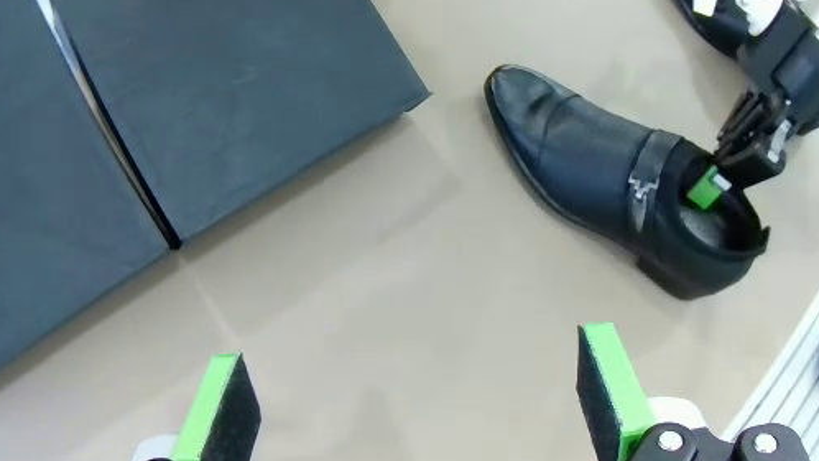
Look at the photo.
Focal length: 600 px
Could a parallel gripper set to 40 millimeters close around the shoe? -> no
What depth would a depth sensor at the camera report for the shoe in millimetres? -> approx. 449 millimeters
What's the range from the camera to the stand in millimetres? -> approx. 404 millimeters
